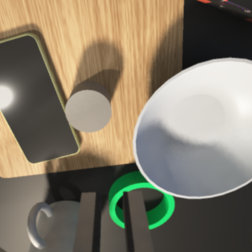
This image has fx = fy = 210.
Seen from my wrist camera, is the phone above or below my line, and how far? Tell me briefly. 0.009 meters up relative to the gripper axis.
Seen from my wrist camera, is the cylinder above or below my line, and how far? Tell me briefly. 0.006 meters up relative to the gripper axis.
Seen from my wrist camera, is the mug above or below my line, and how far? Tell me briefly. 0.159 meters down relative to the gripper axis.
What's the along-axis gap between the gripper tips and the bowl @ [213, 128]? Tell me briefly. It's 0.151 meters.
